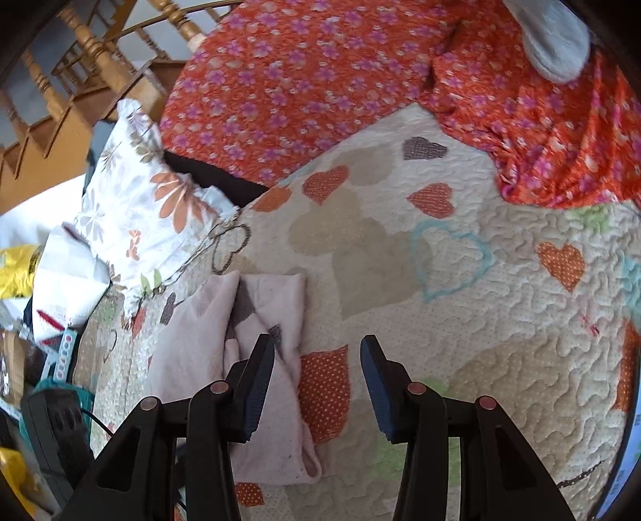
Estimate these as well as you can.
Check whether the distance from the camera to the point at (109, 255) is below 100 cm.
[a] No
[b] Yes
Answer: [b] Yes
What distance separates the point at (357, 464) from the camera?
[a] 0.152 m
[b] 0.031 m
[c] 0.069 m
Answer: [a] 0.152 m
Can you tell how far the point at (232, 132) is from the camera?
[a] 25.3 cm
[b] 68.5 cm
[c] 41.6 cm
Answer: [c] 41.6 cm
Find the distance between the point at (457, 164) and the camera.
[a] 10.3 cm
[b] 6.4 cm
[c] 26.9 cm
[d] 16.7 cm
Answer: [c] 26.9 cm
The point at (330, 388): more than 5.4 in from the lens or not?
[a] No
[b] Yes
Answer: [b] Yes
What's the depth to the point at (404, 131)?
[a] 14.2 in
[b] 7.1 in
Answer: [a] 14.2 in
